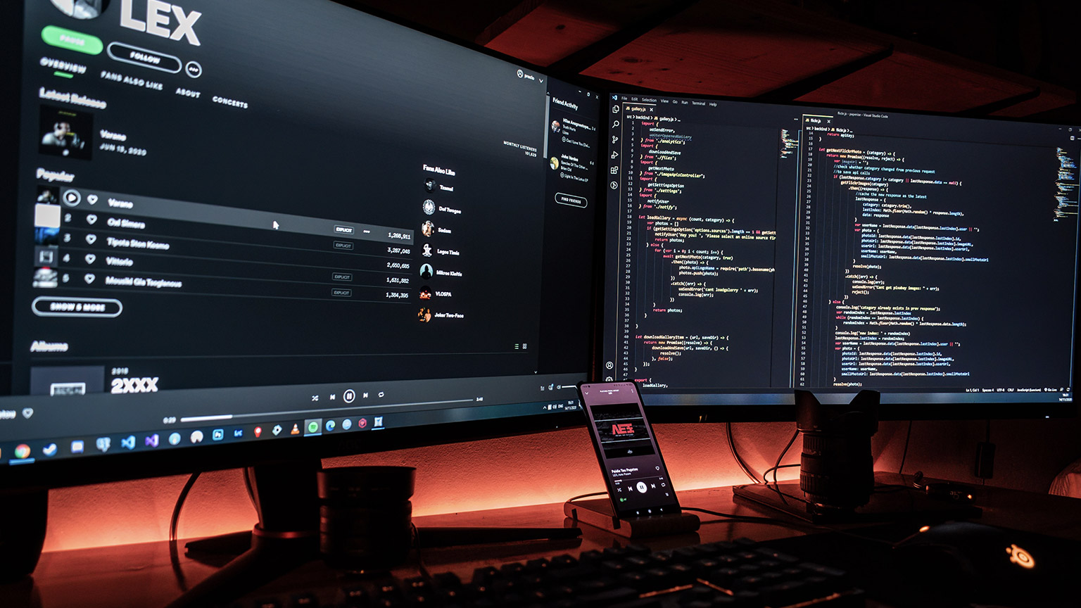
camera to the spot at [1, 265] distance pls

approximately 19.9 inches

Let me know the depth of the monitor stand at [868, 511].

approximately 33.3 inches

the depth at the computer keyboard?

approximately 21.1 inches

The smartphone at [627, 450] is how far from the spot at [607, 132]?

approximately 12.9 inches

